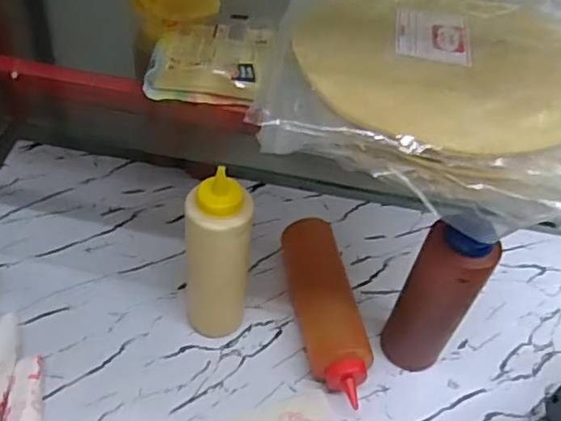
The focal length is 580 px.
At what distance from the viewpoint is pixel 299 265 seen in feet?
2.055

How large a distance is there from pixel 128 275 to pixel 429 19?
39.7 cm

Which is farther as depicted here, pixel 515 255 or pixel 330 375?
pixel 515 255

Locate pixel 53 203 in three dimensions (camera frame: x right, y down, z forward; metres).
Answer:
(-0.278, -0.009, 0.695)

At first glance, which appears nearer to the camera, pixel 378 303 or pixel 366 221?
pixel 378 303

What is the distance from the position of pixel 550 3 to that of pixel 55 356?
543 mm

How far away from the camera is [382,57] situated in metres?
0.426

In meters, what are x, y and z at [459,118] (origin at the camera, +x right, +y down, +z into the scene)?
(0.112, -0.057, 0.381)

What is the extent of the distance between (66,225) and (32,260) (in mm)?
64

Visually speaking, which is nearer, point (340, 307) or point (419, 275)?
point (419, 275)

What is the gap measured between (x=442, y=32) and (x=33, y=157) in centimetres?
52.7

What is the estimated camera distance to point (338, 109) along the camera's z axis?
385mm

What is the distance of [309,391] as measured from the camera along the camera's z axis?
22.26 inches

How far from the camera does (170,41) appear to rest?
47.2 cm

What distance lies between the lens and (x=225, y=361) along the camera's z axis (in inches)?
22.69

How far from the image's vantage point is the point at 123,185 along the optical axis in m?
0.736

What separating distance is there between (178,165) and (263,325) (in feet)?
0.883

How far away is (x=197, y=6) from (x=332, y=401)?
0.381m

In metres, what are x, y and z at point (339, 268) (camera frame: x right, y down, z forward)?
(0.061, 0.061, 0.621)

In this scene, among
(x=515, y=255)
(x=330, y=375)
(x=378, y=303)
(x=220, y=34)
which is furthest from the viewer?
(x=515, y=255)

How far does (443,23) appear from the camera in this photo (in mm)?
472

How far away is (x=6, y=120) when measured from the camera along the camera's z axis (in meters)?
0.746

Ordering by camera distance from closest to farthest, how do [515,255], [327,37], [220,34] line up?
[327,37] → [220,34] → [515,255]
